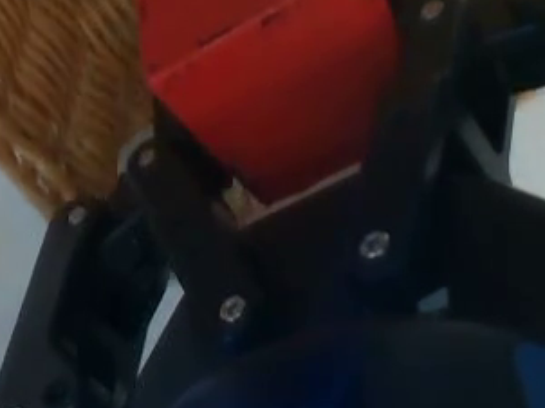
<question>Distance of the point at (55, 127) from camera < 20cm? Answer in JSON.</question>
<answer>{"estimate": false}</answer>
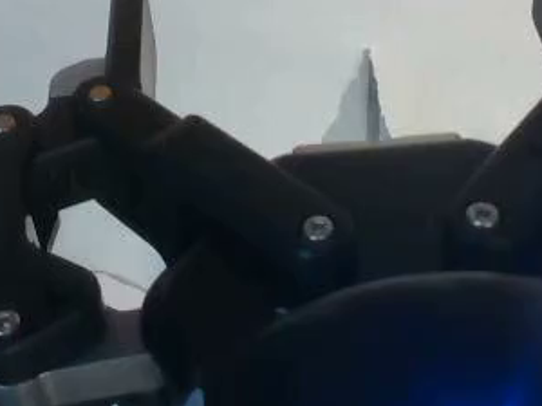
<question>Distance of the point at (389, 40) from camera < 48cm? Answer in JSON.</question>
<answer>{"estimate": false}</answer>
